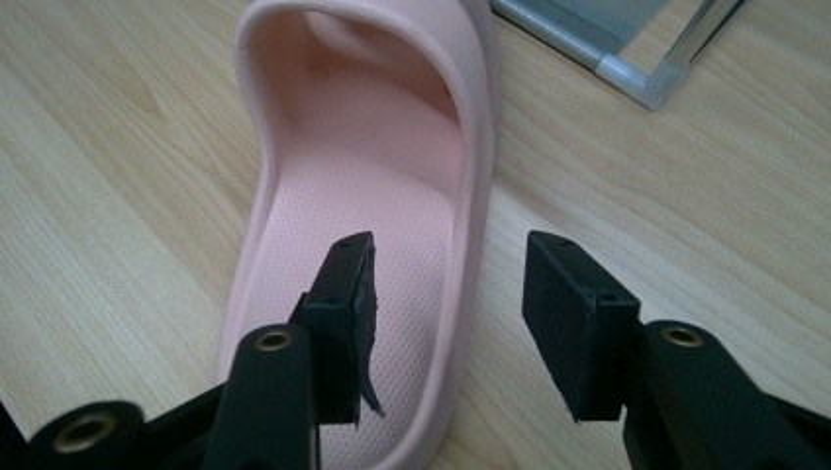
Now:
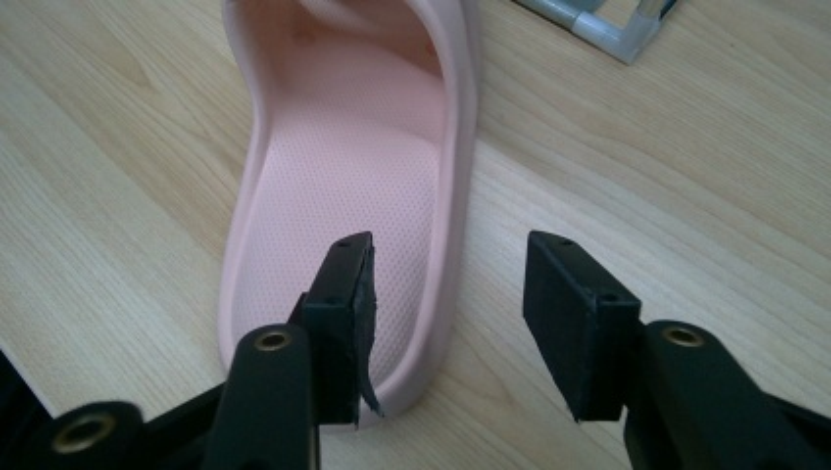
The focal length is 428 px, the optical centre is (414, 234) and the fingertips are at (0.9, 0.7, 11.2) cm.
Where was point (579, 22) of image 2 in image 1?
[603, 64]
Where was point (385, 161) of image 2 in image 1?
[396, 210]
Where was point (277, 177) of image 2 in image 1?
[285, 223]
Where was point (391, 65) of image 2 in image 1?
[405, 106]
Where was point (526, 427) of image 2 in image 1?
out of view
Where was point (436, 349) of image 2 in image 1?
[446, 405]
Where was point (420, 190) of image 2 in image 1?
[431, 242]
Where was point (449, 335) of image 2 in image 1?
[457, 397]
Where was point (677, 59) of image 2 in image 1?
[704, 107]
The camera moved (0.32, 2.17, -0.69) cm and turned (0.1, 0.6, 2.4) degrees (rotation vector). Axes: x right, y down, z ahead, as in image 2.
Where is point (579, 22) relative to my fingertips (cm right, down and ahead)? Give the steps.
In image 1: (603, 64)
Lens distortion: small
With the camera's turn undone = (603, 64) rotated by (-0.1, -0.6, -2.4) degrees = (590, 58)
Parallax in y = 58 - 22 = 36 px
Pixels from centre = 58 - 234 = -176 px
Depth = (focal length * move down - pixels from centre * move ahead) / parallax = (428 * 2.17 - (-176) * (-0.69)) / 36 = (928.76 - 121.44) / 36 = 807.32 / 36 = 22.4 cm
Right of the camera = (x - centre x) * depth / focal length = (579 - 414) * 22.4 / 428 = 8.6 cm
Down from the camera = (y - centre y) * depth / focal length = (22 - 234) * 22.4 / 428 = -11.1 cm
From the fingertips = (right, down, depth) - fingertips = (8.6, -11.1, 22.4) - (0.9, 0.7, 11.2) = (7.7, -11.8, 11.2) cm
Would the fingertips close on that exact spot? no
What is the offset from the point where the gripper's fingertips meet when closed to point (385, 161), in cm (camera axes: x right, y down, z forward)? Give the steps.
In image 1: (396, 210)
Lens distortion: small
With the camera's turn undone = (396, 210) rotated by (-0.1, -0.6, -2.4) degrees = (391, 212)
Parallax in y = 212 - 161 = 51 px
Pixels from centre = 212 - 234 = -22 px
Depth = (focal length * move down - pixels from centre * move ahead) / parallax = (428 * 2.17 - (-22) * (-0.69)) / 51 = (928.76 - 15.18) / 51 = 913.58 / 51 = 17.9 cm
Right of the camera = (x - centre x) * depth / focal length = (385 - 414) * 17.9 / 428 = -1.2 cm
Down from the camera = (y - centre y) * depth / focal length = (161 - 234) * 17.9 / 428 = -3.1 cm
From the fingertips = (right, down, depth) - fingertips = (-1.2, -3.1, 17.9) - (0.9, 0.7, 11.2) = (-2.1, -3.8, 6.7) cm
Would the fingertips close on that exact spot? no
